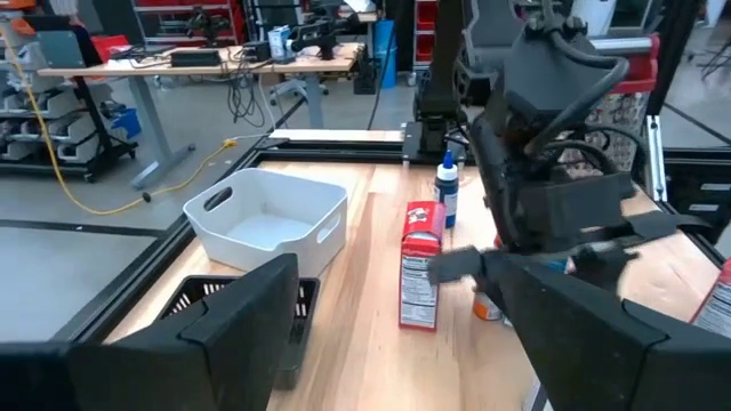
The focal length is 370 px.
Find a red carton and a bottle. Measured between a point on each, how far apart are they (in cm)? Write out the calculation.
Red carton: pixel (419, 240), depth ≈ 34.2 cm
Bottle: pixel (448, 175), depth ≈ 51.8 cm
Gap in the image plane ≈ 10.0 cm
Depth gap = 51.8 - 34.2 = 17.6 cm
Total distance = sqrt(gap in the image plane^2 + depth gap^2) = sqrt(10.0^2 + 17.6^2) = 20.2 cm
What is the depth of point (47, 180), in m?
2.640
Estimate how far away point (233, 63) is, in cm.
201.0
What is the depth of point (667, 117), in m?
3.196
